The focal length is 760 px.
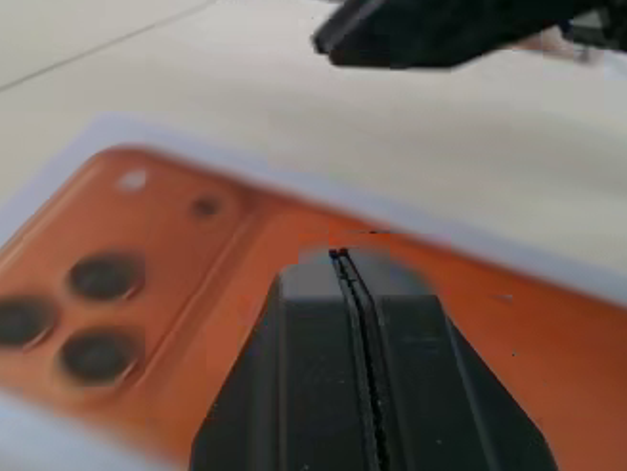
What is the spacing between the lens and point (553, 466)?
0.07 meters

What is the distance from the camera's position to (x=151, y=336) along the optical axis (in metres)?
0.15

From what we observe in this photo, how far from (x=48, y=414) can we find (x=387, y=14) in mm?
121

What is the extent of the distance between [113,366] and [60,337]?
13 millimetres

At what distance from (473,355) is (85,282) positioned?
10.5cm

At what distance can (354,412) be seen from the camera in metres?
0.06

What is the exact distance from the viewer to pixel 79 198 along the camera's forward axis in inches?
6.90

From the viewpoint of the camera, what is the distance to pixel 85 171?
182 mm

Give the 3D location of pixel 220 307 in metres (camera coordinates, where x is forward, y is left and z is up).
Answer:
(0.160, 0.020, -0.015)

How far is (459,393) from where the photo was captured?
2.66 inches

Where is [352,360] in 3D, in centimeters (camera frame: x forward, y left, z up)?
(7.0, -0.3, -1.1)

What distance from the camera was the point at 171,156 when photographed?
0.623 ft

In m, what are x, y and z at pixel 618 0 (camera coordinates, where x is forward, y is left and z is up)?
(0.196, -0.078, 0.060)

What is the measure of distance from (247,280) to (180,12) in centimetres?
36.0

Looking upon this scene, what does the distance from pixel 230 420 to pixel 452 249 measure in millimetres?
113

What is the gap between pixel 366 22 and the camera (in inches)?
7.46

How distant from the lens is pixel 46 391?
0.14 metres

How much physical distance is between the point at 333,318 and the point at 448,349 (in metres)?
0.01
